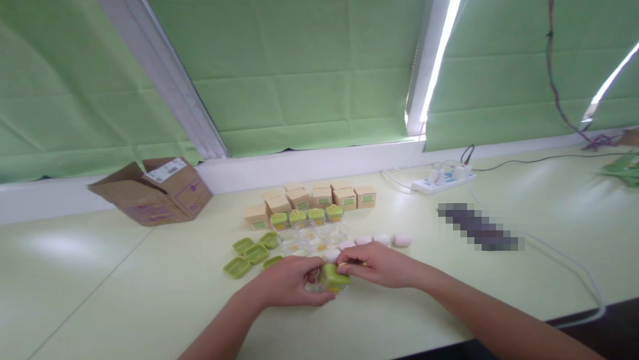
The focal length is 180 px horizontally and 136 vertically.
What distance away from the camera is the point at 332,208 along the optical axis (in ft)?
1.532

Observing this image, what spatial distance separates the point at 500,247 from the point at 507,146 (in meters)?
0.696

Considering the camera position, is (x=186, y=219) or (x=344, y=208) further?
(x=186, y=219)

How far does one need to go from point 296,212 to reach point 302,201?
68 mm

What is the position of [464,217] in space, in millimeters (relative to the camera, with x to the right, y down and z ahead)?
(356, 122, 432)

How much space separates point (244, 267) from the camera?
14.12 inches

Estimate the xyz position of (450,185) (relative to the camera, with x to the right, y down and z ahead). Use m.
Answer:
(0.415, 0.024, 0.569)

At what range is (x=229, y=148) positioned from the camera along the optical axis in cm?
73.2

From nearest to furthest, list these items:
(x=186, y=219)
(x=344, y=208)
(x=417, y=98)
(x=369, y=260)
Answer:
(x=369, y=260) < (x=344, y=208) < (x=186, y=219) < (x=417, y=98)

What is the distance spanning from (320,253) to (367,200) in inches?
8.81

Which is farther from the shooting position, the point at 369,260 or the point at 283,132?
the point at 283,132

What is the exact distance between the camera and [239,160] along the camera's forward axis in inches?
26.69

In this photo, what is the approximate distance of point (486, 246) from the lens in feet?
1.267

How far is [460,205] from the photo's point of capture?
0.443m

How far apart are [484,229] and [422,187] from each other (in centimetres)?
21.6

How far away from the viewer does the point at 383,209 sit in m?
0.514

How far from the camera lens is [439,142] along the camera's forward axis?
72.0 centimetres

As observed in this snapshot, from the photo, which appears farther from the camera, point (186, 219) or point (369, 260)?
point (186, 219)

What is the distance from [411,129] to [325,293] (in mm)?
768

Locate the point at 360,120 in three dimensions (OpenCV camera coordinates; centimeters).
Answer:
(16.5, -31.0, 75.5)

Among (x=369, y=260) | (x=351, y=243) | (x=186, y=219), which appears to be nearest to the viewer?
(x=369, y=260)

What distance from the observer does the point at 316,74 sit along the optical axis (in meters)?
0.647

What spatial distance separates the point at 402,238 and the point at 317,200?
24.4cm
